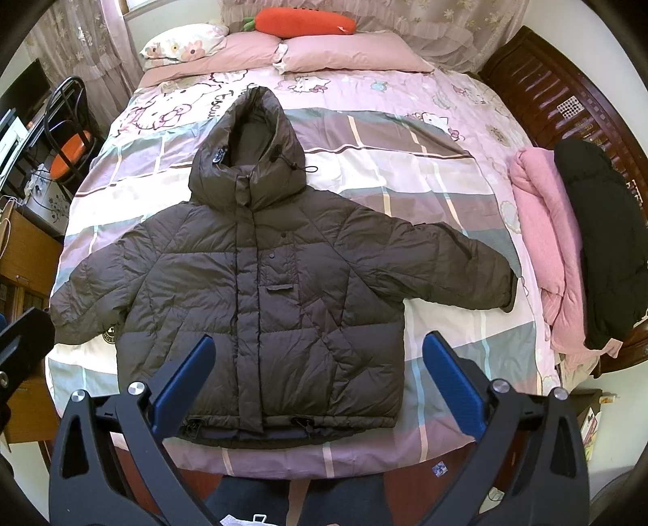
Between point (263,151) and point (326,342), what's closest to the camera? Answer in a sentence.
Of point (263,151) and point (326,342), the one in front from the camera's view is point (326,342).

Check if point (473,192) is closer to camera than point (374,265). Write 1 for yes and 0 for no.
0

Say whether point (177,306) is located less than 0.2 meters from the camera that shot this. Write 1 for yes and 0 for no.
0

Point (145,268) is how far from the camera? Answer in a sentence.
The estimated depth of point (145,268) from the camera is 0.460 meters.

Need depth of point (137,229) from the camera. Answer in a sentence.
Seen from the camera, point (137,229) lies at a depth of 0.492 meters.

